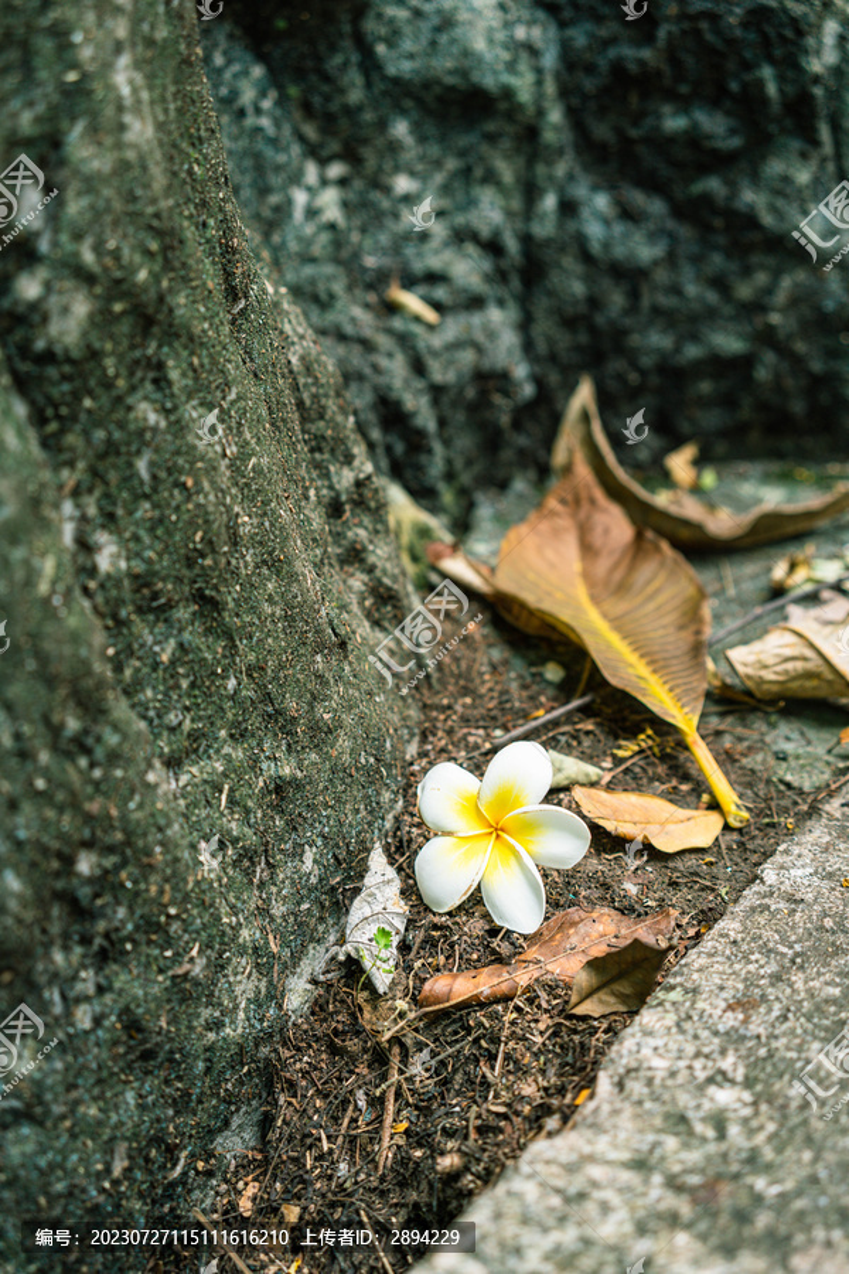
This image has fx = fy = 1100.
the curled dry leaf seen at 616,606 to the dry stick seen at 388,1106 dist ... 27 cm
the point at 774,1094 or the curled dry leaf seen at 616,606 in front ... The point at 774,1094
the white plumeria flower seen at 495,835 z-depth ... 41 cm
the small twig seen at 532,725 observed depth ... 50 cm
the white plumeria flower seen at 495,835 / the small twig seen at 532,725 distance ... 9 cm
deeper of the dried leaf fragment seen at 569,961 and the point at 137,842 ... The dried leaf fragment seen at 569,961
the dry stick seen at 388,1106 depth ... 38 cm
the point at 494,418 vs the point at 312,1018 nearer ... The point at 312,1018
